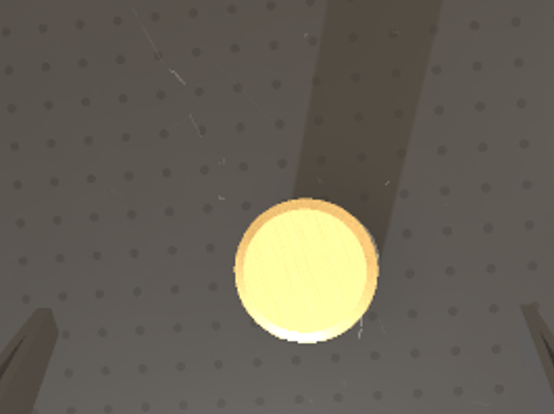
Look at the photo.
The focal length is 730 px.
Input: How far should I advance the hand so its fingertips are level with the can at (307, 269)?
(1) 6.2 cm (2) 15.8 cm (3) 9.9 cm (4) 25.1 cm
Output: 3
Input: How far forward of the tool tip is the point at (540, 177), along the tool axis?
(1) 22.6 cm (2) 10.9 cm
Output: 1
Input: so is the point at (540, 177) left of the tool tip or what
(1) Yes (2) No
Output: 2
